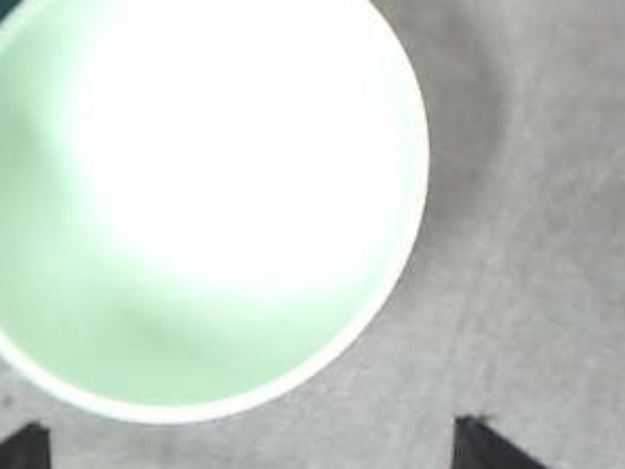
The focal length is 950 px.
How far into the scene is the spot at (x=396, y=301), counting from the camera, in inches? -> It's roughly 11.6 inches from the lens.
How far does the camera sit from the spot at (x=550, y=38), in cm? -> It's about 30.2 centimeters away.
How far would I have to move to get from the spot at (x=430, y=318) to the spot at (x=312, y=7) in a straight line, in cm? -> Somewhere around 9.9 centimeters.
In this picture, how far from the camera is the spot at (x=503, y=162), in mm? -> Roughly 297 millimeters.
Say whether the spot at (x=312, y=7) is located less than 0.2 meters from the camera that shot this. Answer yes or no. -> No
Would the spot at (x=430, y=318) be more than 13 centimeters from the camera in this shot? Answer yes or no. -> Yes
